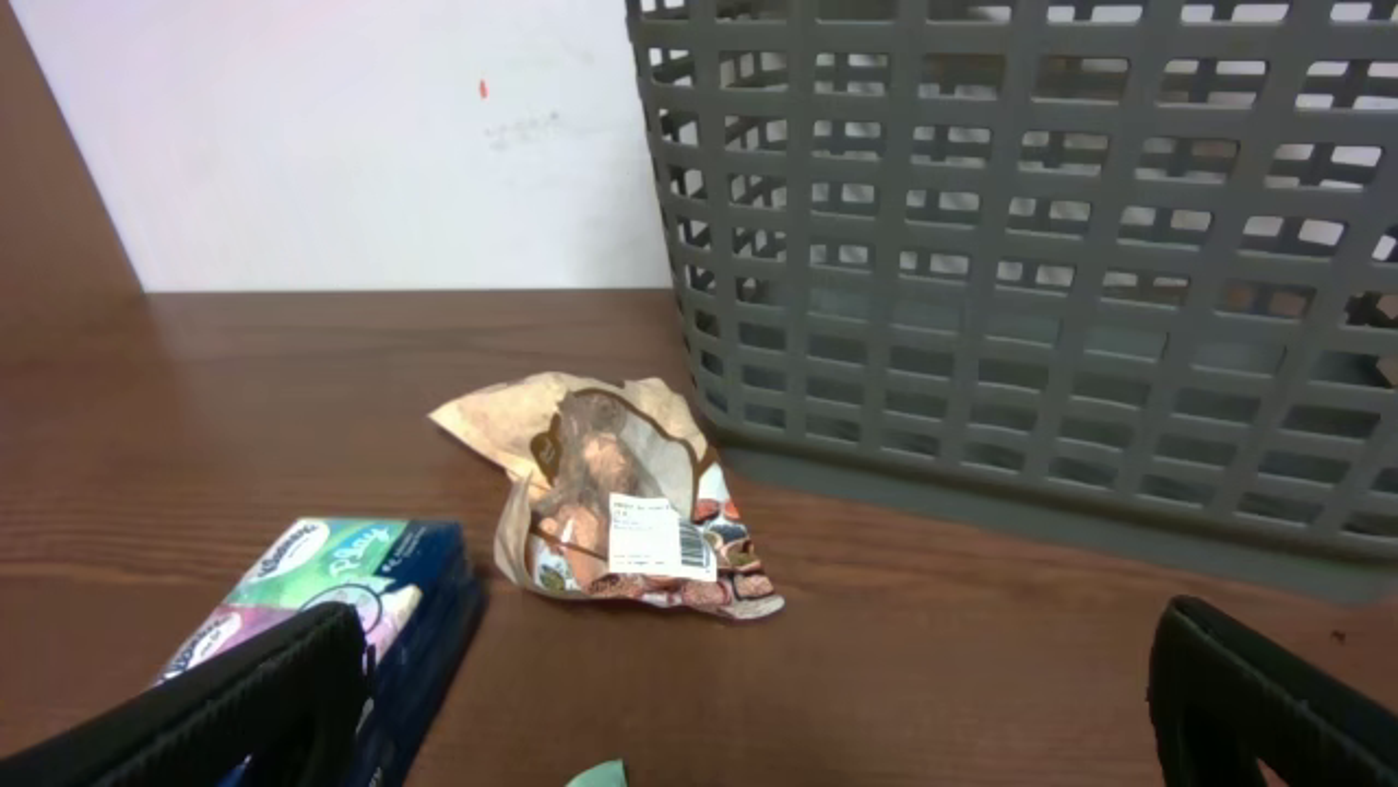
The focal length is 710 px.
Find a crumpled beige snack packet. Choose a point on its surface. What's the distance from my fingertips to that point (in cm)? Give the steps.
Where the fingertips would meet: at (697, 644), depth ≈ 9.5 cm
Crumpled beige snack packet: at (612, 503), depth ≈ 32.5 cm
Forward = object depth - fingertip depth = 32.5 - 9.5 = 23.0 cm
Right of the fingertips ≈ -4.1 cm
Down from the fingertips ≈ 1.7 cm
Straight-line distance = sqrt(forward^2 + right^2 + down^2) = sqrt(23.0^2 + (-4.1)^2 + 1.7^2) = 23.4 cm
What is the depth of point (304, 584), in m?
0.256
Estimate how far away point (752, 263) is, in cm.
30.9
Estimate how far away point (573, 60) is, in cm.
53.8
